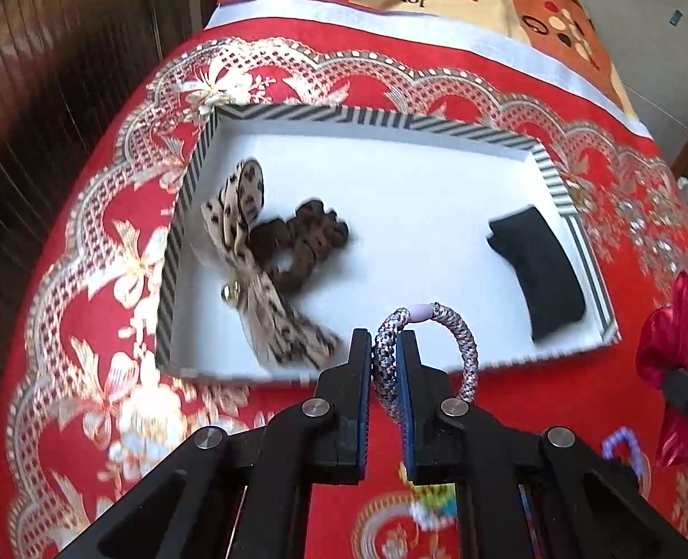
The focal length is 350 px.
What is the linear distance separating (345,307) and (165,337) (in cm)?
12.0

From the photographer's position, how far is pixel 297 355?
20.4 cm

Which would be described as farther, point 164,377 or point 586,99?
point 586,99

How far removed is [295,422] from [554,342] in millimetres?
243

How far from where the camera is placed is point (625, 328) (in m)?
0.26

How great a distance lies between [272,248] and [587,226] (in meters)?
0.33

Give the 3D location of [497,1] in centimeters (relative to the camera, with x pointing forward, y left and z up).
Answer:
(35.1, -21.4, 40.6)

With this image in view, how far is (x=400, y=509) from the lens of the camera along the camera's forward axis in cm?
18.2

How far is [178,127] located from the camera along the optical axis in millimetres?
298

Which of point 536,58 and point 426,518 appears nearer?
point 426,518

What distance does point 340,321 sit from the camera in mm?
232

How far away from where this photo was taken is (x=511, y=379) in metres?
0.23

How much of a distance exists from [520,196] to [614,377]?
0.20 m

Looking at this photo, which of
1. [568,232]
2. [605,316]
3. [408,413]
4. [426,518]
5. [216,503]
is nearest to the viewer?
[216,503]

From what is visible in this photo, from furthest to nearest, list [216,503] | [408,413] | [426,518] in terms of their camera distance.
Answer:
[426,518] > [408,413] > [216,503]

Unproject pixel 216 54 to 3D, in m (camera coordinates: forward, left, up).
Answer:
(0.325, 0.157, 0.255)

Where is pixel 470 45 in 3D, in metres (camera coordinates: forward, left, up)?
(0.341, -0.150, 0.291)

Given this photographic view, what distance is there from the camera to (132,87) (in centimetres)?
44.4

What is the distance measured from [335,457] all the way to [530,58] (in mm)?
497

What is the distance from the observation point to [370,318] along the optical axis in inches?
9.29

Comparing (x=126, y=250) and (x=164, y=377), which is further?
(x=126, y=250)

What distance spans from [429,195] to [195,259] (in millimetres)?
198

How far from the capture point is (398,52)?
0.34m
